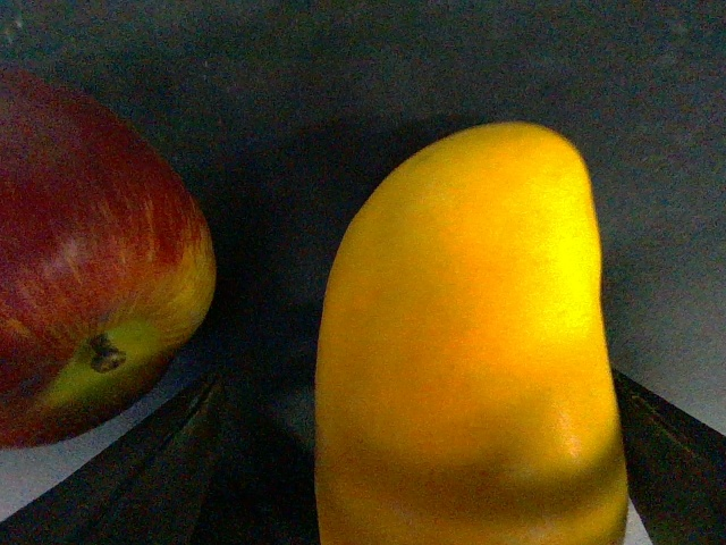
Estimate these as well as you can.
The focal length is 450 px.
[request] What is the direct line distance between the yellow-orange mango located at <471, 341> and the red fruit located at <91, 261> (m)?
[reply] Around 0.066 metres
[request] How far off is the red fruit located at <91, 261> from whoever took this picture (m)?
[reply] Around 0.078 metres
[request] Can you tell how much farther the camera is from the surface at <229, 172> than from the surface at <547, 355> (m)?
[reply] Around 0.057 metres
